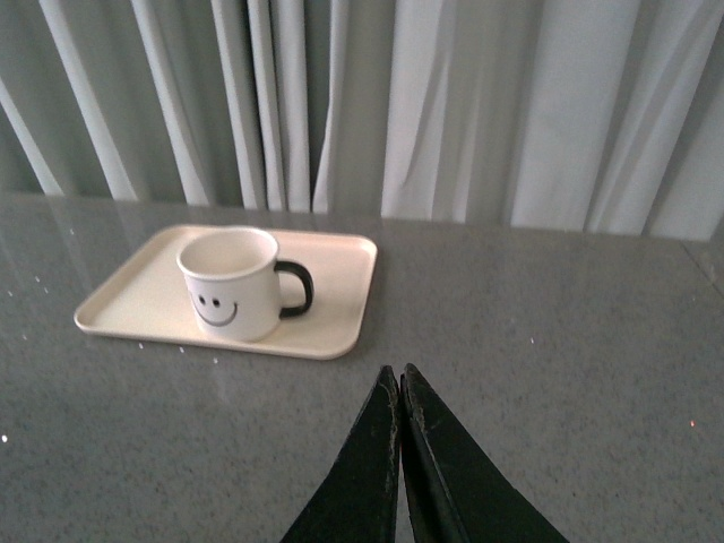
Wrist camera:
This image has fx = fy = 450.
- the mug grasp width: 11 cm.
